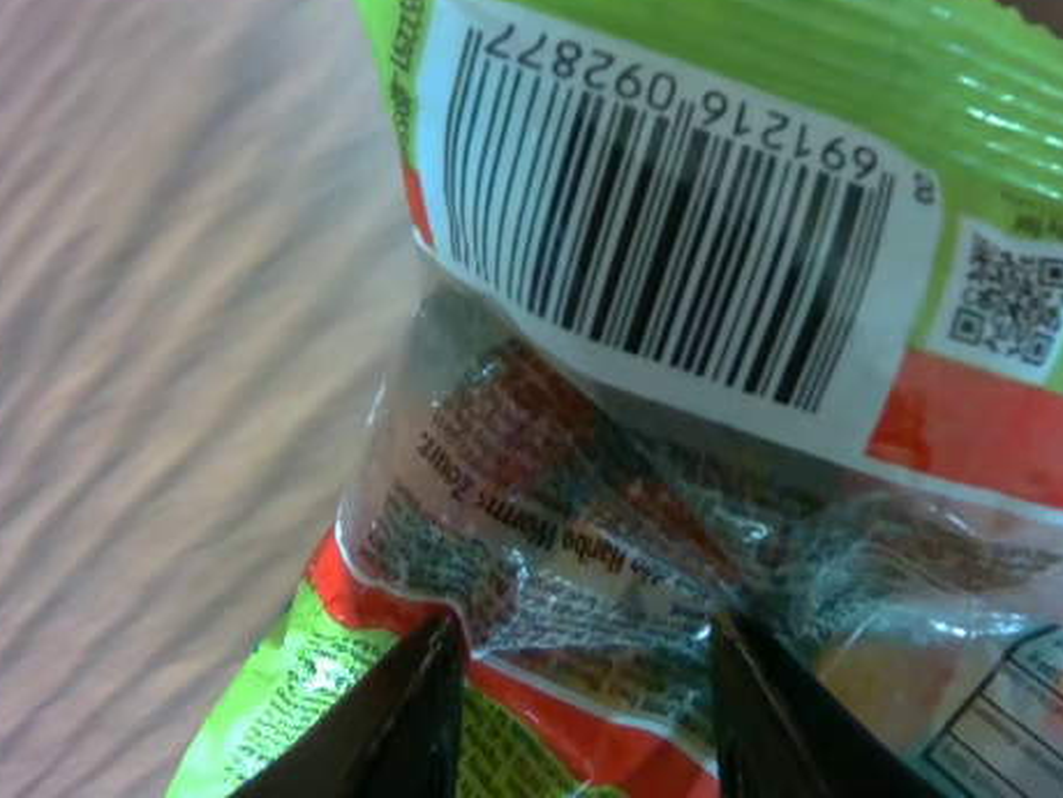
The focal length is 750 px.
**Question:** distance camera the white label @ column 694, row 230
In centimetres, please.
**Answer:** The depth is 8.1 cm.

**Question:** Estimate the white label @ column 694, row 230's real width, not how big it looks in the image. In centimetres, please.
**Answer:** My estimate is 3.5 cm.

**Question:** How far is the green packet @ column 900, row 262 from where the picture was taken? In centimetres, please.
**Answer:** I'd estimate 7.9 cm.

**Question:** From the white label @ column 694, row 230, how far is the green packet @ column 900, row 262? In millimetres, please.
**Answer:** Roughly 22 mm.

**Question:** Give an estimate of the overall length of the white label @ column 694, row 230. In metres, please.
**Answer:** It's about 0.059 m long.

